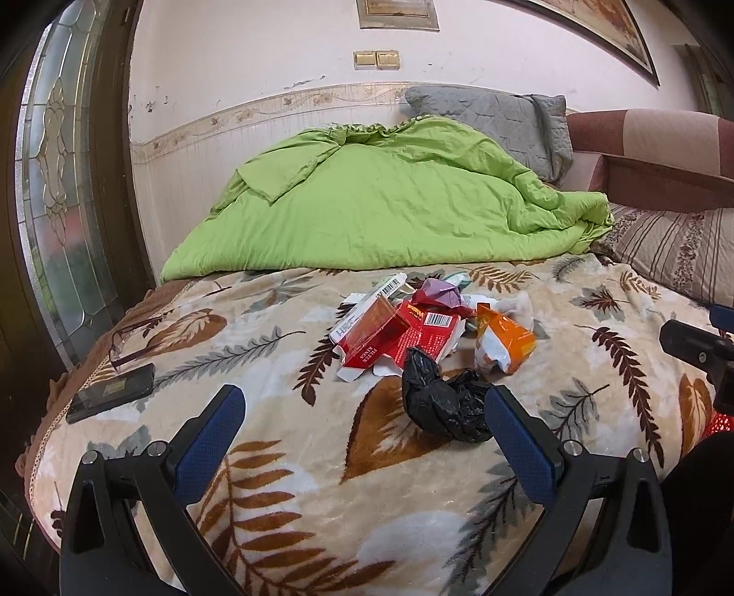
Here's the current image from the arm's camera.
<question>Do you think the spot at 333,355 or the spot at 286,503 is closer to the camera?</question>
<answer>the spot at 286,503</answer>
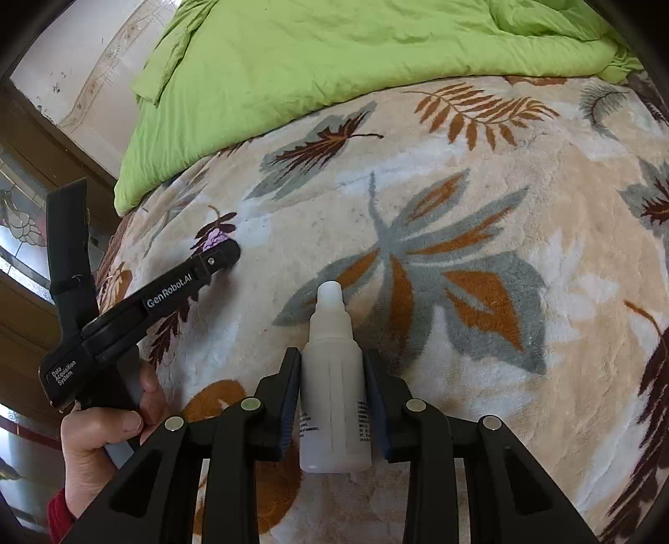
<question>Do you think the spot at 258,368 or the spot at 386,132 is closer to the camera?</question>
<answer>the spot at 258,368</answer>
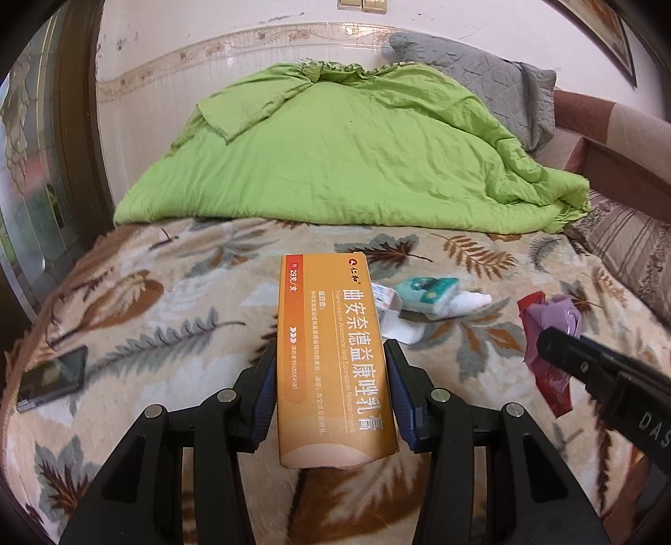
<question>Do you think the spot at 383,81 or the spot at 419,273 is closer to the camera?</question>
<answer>the spot at 419,273</answer>
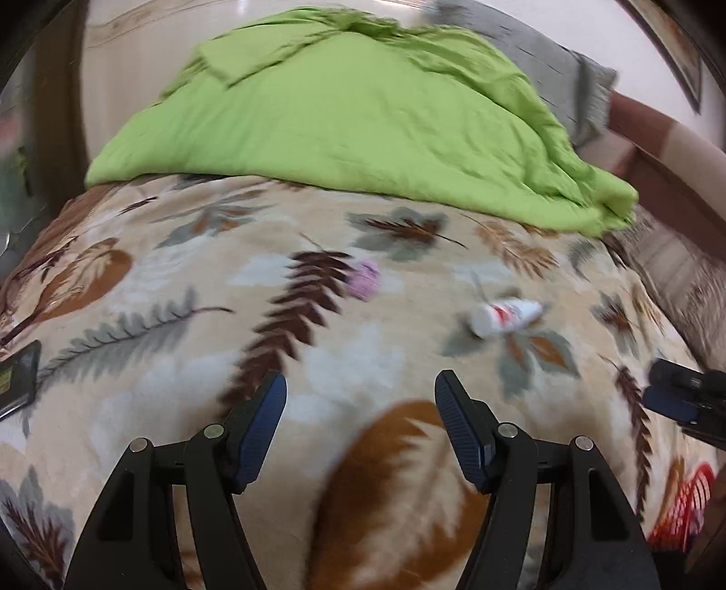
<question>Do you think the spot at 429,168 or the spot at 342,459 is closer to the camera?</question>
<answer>the spot at 342,459</answer>
